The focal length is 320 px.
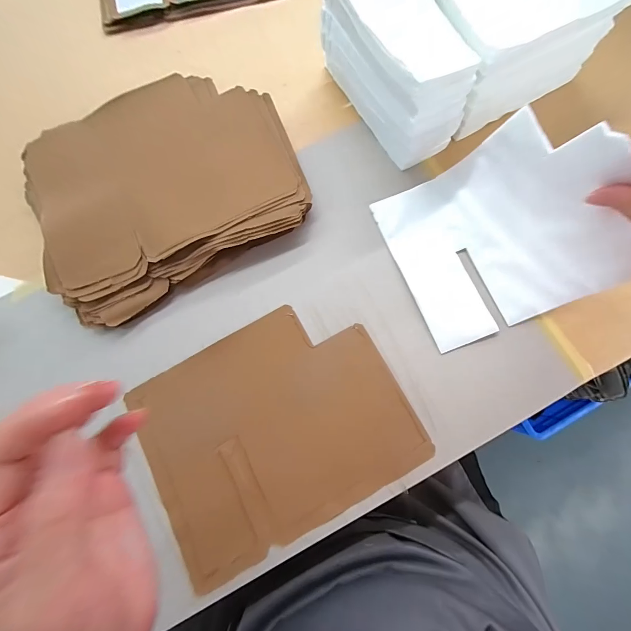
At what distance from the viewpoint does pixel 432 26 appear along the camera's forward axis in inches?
10.91

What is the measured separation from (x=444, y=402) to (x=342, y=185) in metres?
0.255

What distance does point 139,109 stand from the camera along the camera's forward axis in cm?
36.3

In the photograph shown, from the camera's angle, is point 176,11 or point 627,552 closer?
point 176,11

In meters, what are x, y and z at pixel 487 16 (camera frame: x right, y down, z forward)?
(0.145, -0.251, 0.266)

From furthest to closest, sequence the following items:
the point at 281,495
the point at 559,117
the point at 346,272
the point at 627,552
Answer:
1. the point at 627,552
2. the point at 559,117
3. the point at 346,272
4. the point at 281,495

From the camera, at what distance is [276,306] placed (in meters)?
0.330

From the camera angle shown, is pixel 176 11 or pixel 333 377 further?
pixel 176 11

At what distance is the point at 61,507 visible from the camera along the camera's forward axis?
12.3 cm

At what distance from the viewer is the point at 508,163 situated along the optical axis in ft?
0.980

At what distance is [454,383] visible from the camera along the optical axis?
1.012ft

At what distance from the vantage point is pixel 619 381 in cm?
69.1

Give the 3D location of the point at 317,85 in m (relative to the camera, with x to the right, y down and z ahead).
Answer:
(0.002, -0.282, 0.388)

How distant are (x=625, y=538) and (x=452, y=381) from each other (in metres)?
1.096

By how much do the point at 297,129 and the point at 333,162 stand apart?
62 millimetres

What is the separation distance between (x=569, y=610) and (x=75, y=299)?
4.559 ft

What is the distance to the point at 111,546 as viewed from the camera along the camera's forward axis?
0.159 m

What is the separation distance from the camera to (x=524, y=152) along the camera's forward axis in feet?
0.933

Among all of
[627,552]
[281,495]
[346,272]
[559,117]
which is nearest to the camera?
[281,495]

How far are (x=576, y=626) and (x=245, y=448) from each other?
121.0 cm

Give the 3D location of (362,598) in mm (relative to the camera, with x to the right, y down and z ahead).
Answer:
(43, 259, 290)

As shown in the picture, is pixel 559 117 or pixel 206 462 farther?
pixel 559 117

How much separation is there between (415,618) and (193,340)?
0.335 m
